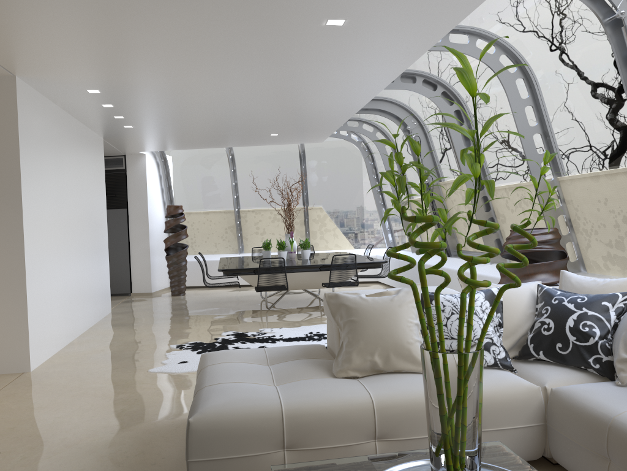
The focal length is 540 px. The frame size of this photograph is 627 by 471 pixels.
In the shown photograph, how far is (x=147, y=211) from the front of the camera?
1115 centimetres

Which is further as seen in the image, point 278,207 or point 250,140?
point 278,207

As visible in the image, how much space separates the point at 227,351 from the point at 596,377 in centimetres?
228

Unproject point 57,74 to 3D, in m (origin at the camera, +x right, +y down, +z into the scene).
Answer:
(-2.50, -1.57, 5.30)

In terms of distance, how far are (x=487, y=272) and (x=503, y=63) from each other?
2.54 metres

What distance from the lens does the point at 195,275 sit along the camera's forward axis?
39.7ft

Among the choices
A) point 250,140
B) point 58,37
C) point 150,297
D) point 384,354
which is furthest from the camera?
point 150,297

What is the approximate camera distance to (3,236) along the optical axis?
5.30 metres

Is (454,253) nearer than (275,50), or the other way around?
(275,50)

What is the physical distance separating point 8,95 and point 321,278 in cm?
478

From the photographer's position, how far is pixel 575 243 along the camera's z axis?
5704 millimetres

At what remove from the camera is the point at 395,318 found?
10.3 feet

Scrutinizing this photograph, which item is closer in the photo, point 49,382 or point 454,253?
point 49,382

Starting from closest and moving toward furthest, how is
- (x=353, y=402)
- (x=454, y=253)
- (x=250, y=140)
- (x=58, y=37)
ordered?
(x=353, y=402)
(x=58, y=37)
(x=454, y=253)
(x=250, y=140)

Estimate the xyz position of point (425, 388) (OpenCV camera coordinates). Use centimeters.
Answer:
(36, 49, 176)

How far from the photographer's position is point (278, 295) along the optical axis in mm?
10439

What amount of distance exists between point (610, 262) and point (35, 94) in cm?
615

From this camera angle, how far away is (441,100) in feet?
23.1

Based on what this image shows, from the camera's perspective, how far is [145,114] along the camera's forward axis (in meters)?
7.33

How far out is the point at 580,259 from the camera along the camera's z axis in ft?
18.8

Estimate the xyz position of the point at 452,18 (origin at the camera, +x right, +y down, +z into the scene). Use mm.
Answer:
(1078, -1682, 4219)

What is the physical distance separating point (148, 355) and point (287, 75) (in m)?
3.33

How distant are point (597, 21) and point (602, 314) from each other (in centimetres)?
268
